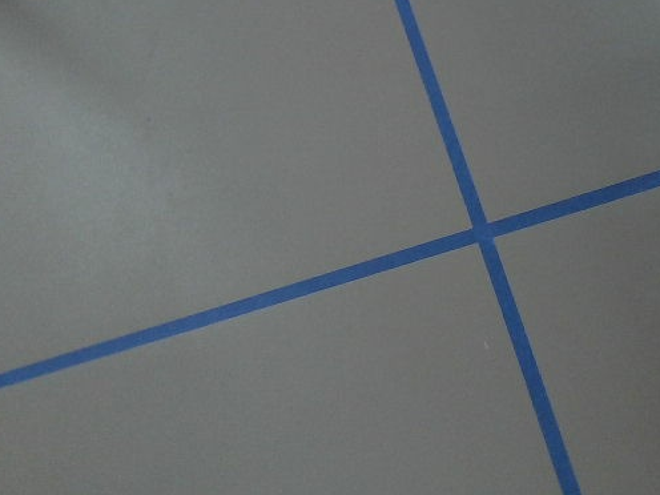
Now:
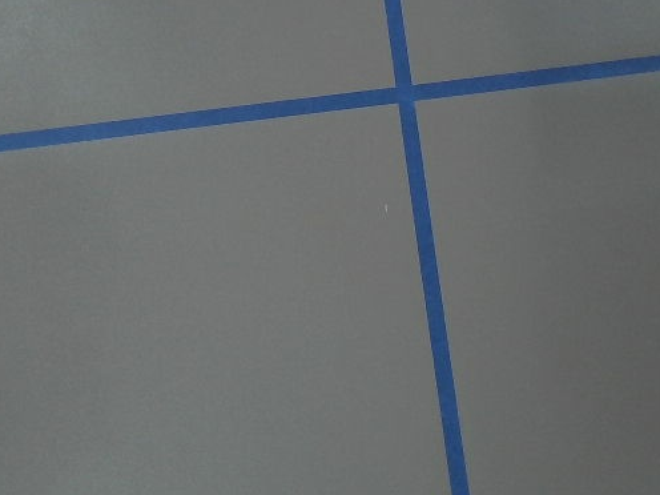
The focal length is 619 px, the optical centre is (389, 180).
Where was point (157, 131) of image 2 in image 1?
[268, 306]
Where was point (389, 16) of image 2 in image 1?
[454, 165]
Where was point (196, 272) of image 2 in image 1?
[319, 434]
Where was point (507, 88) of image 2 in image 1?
[579, 209]
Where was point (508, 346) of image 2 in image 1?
[638, 472]
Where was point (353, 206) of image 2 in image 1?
[453, 349]
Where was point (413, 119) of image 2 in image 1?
[494, 255]
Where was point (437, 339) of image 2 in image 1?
[561, 474]
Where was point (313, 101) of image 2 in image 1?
[400, 255]
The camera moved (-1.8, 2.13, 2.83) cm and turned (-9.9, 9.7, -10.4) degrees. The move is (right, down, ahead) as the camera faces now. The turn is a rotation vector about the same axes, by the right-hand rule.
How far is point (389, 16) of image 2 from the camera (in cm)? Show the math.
In image 1: (454, 165)
Lens distortion: small
Corrected for the turn = (454, 165) rotated by (9.9, -9.7, 10.4) degrees = (361, 60)
Parallax in y = 60 - 16 = 44 px
Pixels from centre = 60 - 180 = -120 px
Depth = (focal length * move down - pixels from centre * move ahead) / parallax = (619 * 2.13 - (-120) * 2.83) / 44 = (1318.47 - (-339.6)) / 44 = 1658.07 / 44 = 37.7 cm
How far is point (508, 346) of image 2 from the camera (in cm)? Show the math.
In image 1: (638, 472)
Lens distortion: small
Corrected for the turn = (638, 472) rotated by (9.9, -9.7, 10.4) degrees = (471, 367)
Parallax in x = 471 - 508 = -37 px
Pixels from centre = 471 - 389 = 82 px
Depth = (focal length * move right - pixels from centre * move ahead) / parallax = (619 * (-1.8) - 82 * 2.83) / (-37) = (-1114.2 - 232.06) / (-37) = -1346.26 / (-37) = 36.4 cm
